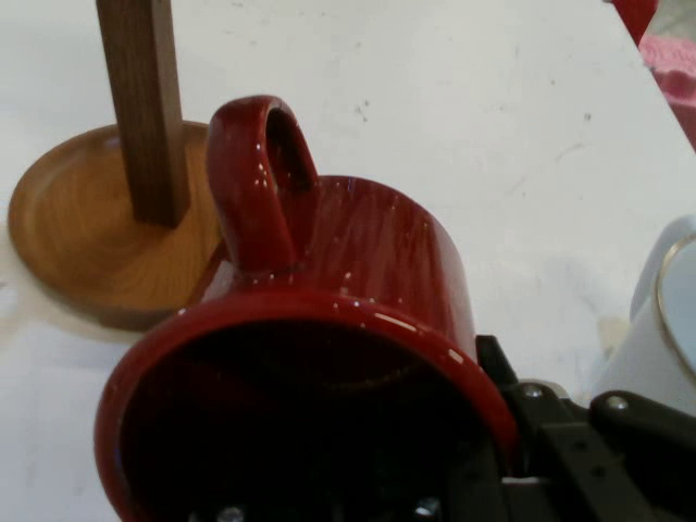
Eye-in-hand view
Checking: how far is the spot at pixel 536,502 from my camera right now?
Around 9.9 centimeters.
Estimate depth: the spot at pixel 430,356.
Around 11.4 centimeters.
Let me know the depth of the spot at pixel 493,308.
Around 34.0 centimeters.
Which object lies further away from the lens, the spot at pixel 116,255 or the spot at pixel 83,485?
The spot at pixel 116,255.
